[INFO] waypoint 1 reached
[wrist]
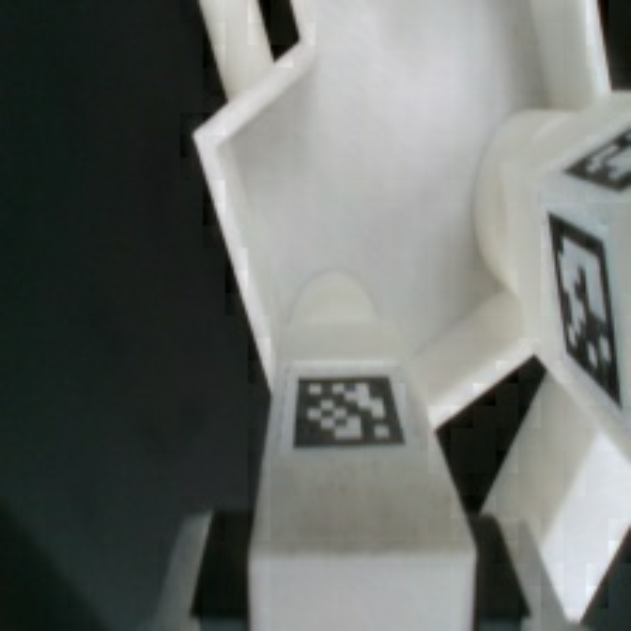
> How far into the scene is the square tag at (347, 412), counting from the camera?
roughly 0.080 meters
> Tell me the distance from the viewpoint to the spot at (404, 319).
roughly 0.153 meters
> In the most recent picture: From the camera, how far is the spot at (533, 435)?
roughly 0.153 meters
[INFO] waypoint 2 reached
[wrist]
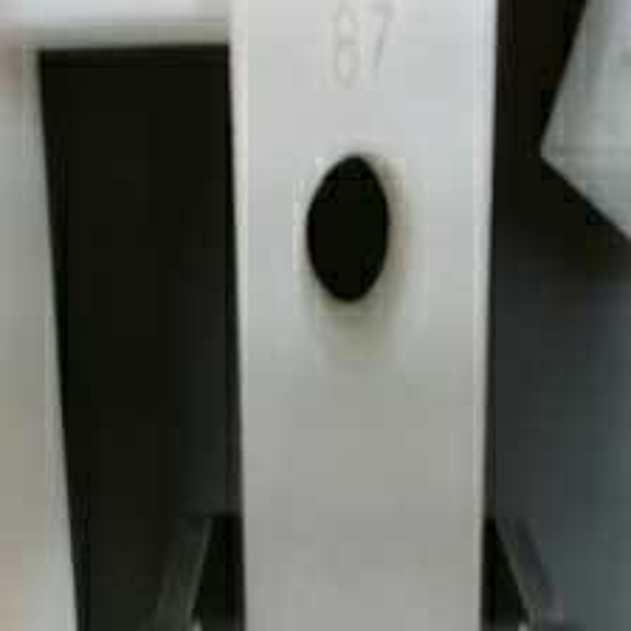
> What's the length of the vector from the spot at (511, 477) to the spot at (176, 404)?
roughly 0.071 meters
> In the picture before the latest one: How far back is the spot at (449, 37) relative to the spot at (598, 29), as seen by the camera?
roughly 0.025 meters
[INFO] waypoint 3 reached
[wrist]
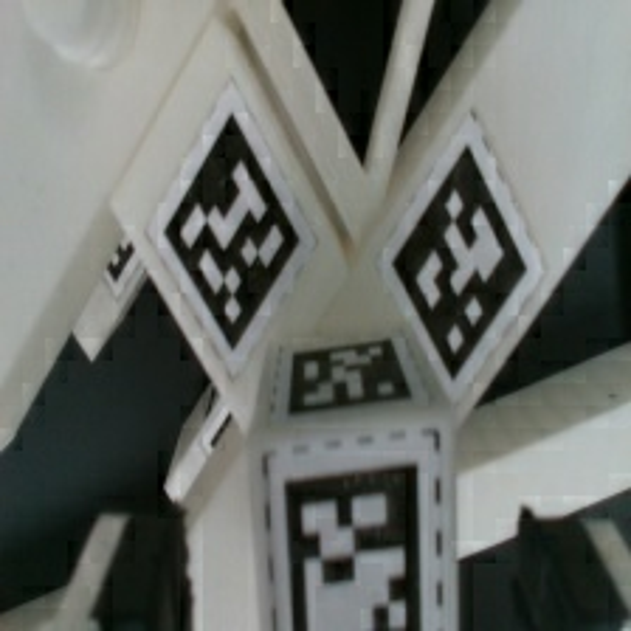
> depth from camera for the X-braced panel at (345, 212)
roughly 0.093 meters
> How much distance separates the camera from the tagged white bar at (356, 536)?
roughly 0.067 meters
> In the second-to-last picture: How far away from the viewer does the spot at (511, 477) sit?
roughly 0.093 meters
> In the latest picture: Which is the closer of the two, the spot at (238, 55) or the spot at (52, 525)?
the spot at (238, 55)
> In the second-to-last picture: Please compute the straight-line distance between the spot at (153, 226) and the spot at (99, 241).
roughly 0.011 meters
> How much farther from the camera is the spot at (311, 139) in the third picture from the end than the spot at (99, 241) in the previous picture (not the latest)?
0.055 meters
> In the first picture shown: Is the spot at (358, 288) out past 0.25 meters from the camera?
no
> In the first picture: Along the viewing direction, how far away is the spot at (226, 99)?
roughly 0.143 meters
